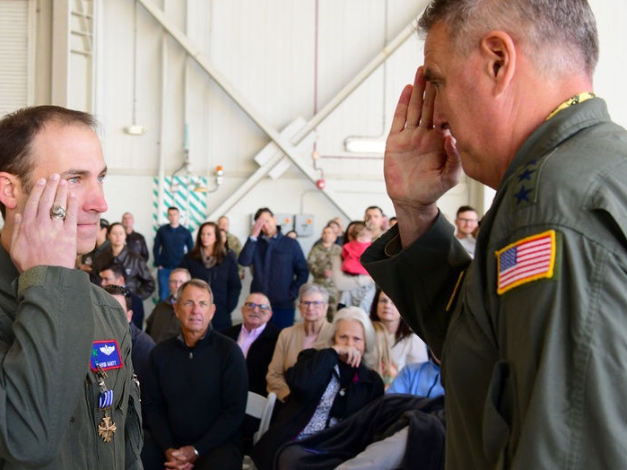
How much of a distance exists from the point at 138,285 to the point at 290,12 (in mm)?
4751

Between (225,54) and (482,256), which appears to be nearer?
(482,256)

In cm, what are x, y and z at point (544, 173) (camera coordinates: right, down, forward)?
(30, -8, 103)

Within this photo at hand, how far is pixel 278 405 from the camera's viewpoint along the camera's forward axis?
5.00 metres

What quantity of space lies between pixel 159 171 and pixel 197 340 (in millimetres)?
6738

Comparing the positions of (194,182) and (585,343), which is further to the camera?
(194,182)

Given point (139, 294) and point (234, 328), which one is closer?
point (234, 328)

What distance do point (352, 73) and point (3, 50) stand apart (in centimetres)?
495

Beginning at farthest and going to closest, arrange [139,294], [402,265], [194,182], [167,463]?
[194,182], [139,294], [167,463], [402,265]

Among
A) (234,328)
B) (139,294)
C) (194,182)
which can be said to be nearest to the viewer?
(234,328)

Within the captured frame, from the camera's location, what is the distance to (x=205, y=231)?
8.77 meters

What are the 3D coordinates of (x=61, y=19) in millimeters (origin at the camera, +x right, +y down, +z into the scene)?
(-3404, -2914, 10714)

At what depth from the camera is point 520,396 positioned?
0.99 metres

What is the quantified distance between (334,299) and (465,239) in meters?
2.11

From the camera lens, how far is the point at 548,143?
3.61ft

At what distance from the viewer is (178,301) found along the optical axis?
5028mm

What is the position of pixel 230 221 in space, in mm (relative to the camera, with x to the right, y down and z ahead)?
(-1197, -200, 11429)

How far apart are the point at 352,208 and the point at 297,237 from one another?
89 cm

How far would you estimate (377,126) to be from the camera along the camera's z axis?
1160 cm

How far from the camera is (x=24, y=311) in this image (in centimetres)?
149

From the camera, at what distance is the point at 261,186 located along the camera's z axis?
11.4 m

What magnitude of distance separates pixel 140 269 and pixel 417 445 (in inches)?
226

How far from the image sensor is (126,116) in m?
11.3
